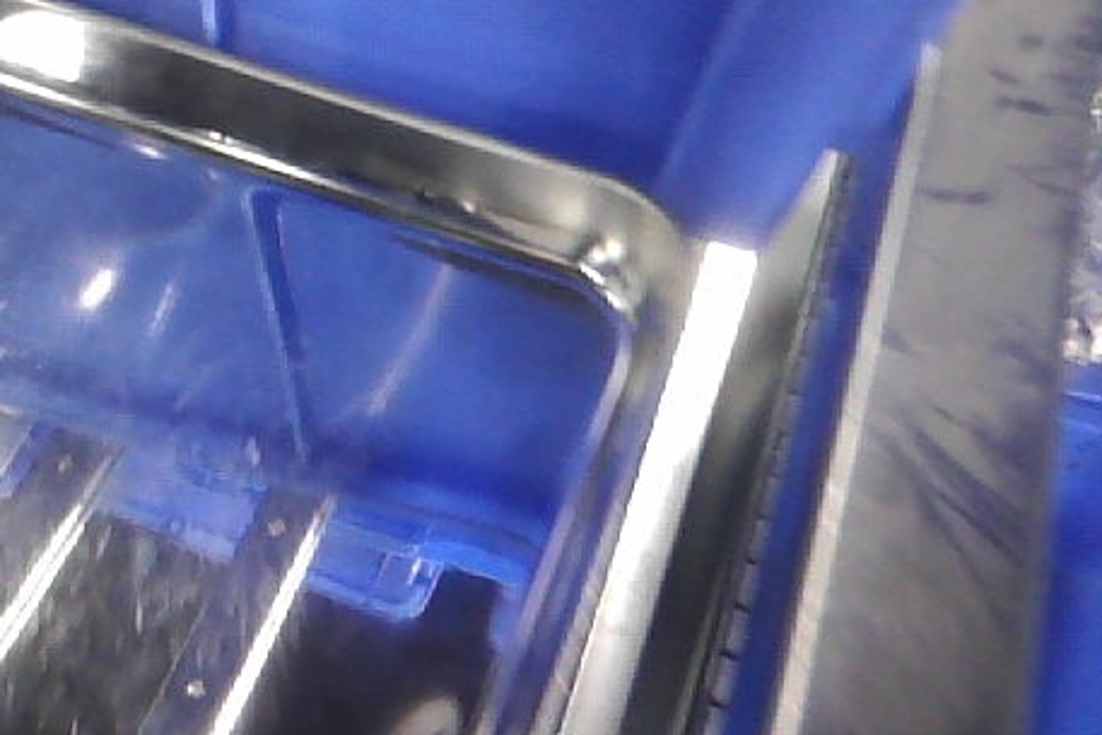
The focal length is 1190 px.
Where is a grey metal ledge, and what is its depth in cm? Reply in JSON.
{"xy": [893, 591], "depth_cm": 22.1}
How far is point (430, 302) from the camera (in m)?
0.286
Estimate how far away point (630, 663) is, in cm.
23.7
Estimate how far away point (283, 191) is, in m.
0.289
